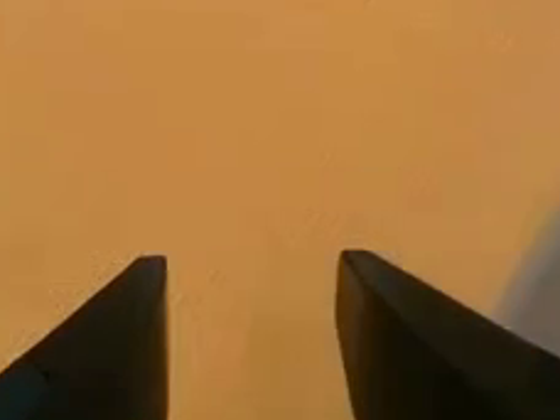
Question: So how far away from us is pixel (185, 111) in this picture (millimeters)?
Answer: around 164 mm

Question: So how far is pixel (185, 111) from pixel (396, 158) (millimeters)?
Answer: around 44 mm

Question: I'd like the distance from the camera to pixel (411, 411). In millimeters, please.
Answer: around 83 mm

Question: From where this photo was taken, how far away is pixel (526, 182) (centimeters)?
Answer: around 16.2 cm

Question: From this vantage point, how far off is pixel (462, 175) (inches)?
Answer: around 6.4 in

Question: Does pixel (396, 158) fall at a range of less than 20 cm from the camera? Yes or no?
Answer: yes

